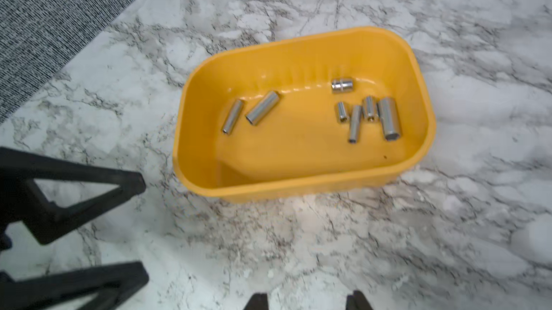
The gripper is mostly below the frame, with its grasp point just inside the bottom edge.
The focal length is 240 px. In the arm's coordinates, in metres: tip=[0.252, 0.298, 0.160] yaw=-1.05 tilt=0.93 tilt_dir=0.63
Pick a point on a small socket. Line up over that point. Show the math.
Small socket: pixel (341, 108)
Going straight down, the gripper lands at: (329, 303)
Offset right in the picture: about 0.021 m
Offset up in the picture: about 0.195 m
Picture right, in the arm's axes = (cos(yaw), sin(yaw)) = (cos(-1.05), sin(-1.05)) = (0.498, -0.867)
Picture up, in the arm's axes = (-sin(yaw), cos(yaw)) = (0.867, 0.498)
Move = offset right * picture right + offset up * picture up = 0.021 * (0.498, -0.867) + 0.195 * (0.867, 0.498) = (0.180, 0.079) m
Goal = tip + move = (0.252, 0.298) + (0.180, 0.079) = (0.432, 0.377) m
Distance to move = sqrt(0.180^2 + 0.079^2) = 0.197 m
Lined up before the move (within 0.02 m)? 0.197 >= 0.02, so no
